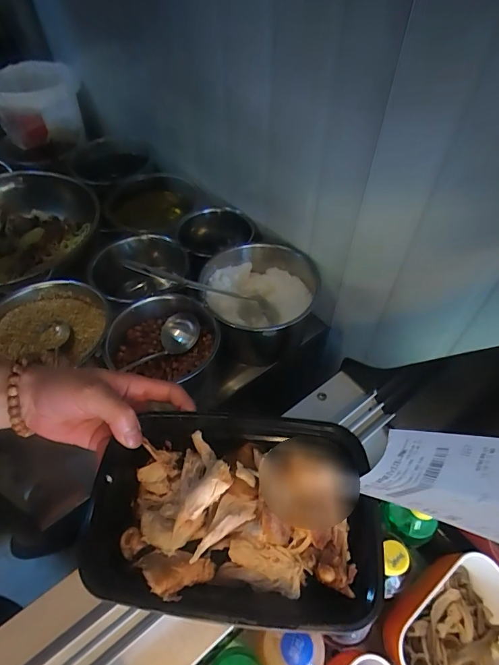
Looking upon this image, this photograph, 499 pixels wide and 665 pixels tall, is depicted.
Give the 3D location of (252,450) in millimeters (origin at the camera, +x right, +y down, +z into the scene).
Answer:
(3, 99, 334)

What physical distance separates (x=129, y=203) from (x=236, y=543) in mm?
702

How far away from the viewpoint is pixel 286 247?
643 mm

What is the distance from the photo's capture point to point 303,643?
350mm

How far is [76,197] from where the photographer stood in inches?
31.98

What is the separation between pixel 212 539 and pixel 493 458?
0.195m

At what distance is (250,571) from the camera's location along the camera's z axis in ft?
0.953

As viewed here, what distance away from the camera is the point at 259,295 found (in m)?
0.658

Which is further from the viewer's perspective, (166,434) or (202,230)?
(202,230)

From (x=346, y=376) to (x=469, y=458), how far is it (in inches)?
12.13

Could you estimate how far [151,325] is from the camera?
608 mm

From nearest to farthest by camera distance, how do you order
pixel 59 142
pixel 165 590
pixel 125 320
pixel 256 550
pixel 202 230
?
pixel 165 590 → pixel 256 550 → pixel 125 320 → pixel 202 230 → pixel 59 142

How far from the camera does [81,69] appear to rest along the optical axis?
3.089ft

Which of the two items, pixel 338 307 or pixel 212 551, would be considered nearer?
pixel 212 551

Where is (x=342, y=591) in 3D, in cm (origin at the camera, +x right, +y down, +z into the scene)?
(6.5, 18.1, 27.6)

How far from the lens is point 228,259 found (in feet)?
2.062

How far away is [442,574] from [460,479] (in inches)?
13.57

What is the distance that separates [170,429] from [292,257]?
0.393 metres

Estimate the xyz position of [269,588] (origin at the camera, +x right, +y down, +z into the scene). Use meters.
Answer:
(0.014, 0.184, 0.285)

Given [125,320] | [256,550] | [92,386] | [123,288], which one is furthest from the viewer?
[123,288]

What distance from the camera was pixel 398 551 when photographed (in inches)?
15.70

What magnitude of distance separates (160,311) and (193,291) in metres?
0.064

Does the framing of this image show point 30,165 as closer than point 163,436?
No
